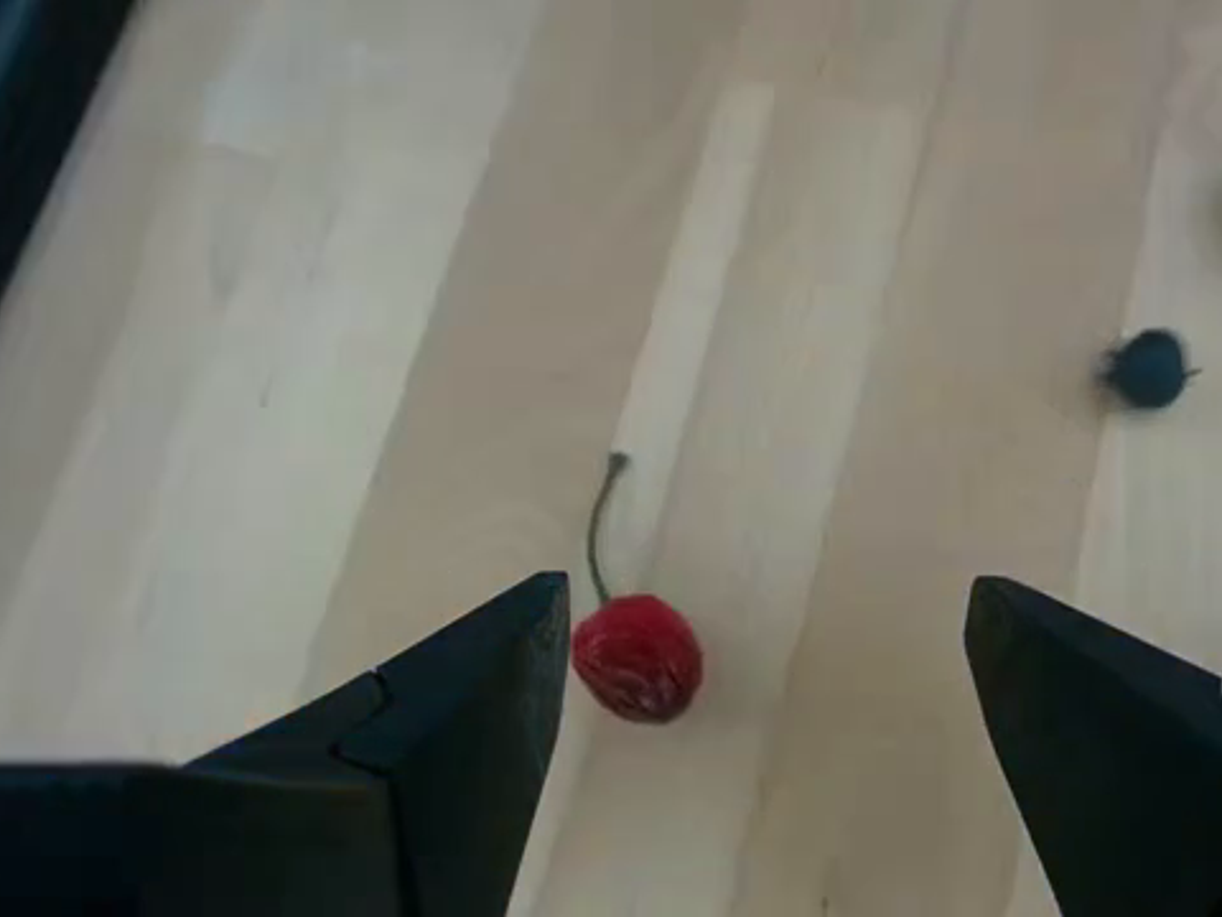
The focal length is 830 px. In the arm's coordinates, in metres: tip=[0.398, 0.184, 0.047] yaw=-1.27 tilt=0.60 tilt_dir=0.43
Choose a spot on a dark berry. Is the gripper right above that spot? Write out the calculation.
Dark berry: at (1149, 365)
Where the gripper would land: (777, 630)
Offset right in the picture ≈ 0.072 m
Offset up in the picture ≈ 0.049 m
Picture right, in the arm's axes = (cos(yaw), sin(yaw)) = (cos(-1.27), sin(-1.27)) = (0.296, -0.955)
Picture up, in the arm's axes = (-sin(yaw), cos(yaw)) = (0.955, 0.296)
Move = offset right × picture right + offset up × picture up = 0.072 × (0.296, -0.955) + 0.049 × (0.955, 0.296) = (0.068, -0.054) m
Target = tip + move = (0.398, 0.184) + (0.068, -0.054) = (0.466, 0.130) m
Length of the move = √(0.068² + (-0.054)²) = 0.087 m
Lined up (within 0.02 m)? 0.087 ≥ 0.02, so no
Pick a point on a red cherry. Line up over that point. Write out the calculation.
Red cherry: at (637, 655)
Where the gripper would land: (777, 630)
Offset right in the picture ≈ -0.025 m
Offset up in the picture ≈ -0.005 m
Picture right, in the arm's axes = (cos(yaw), sin(yaw)) = (cos(-1.27), sin(-1.27)) = (0.296, -0.955)
Picture up, in the arm's axes = (-sin(yaw), cos(yaw)) = (0.955, 0.296)
Move = offset right × picture right + offset up × picture up = -0.025 × (0.296, -0.955) + (-0.005) × (0.955, 0.296) = (-0.012, 0.022) m
Target = tip + move = (0.398, 0.184) + (-0.012, 0.022) = (0.386, 0.206) m
Length of the move = √((-0.012)² + 0.022²) = 0.025 m
Lined up before the move (within 0.02 m)? 0.025 ≥ 0.02, so no
